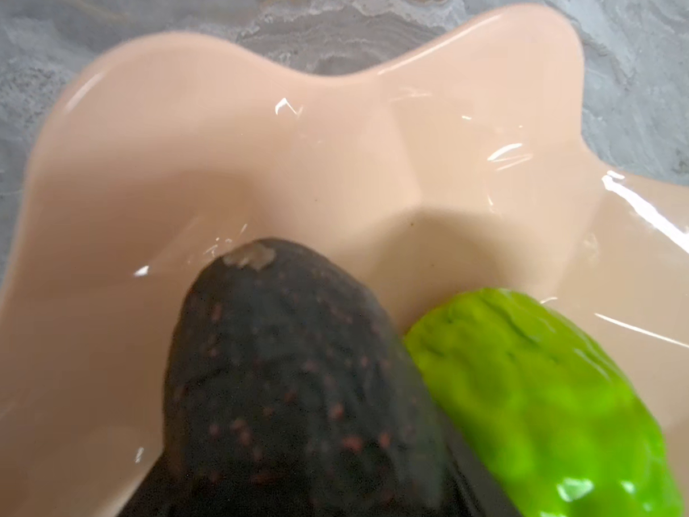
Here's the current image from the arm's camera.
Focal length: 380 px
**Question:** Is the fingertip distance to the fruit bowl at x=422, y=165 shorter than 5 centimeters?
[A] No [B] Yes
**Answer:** [A]

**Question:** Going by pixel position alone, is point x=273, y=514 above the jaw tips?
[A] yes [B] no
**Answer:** [B]

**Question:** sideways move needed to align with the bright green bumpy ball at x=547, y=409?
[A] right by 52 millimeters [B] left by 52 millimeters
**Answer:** [A]

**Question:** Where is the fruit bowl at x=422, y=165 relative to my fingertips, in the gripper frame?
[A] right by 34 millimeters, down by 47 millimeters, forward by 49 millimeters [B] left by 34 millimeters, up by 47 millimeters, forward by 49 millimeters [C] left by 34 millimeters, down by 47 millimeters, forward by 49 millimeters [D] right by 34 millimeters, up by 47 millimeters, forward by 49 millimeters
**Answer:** [D]

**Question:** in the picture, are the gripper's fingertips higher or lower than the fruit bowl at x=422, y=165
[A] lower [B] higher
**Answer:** [A]

